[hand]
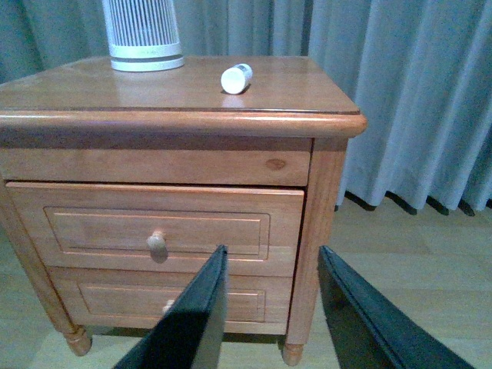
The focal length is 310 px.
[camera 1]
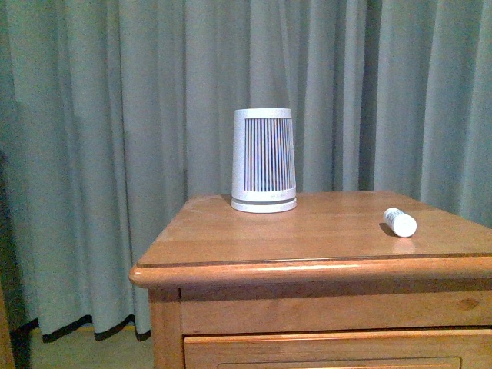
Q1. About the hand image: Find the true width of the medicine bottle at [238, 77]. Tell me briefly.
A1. Around 3.0 centimeters across.

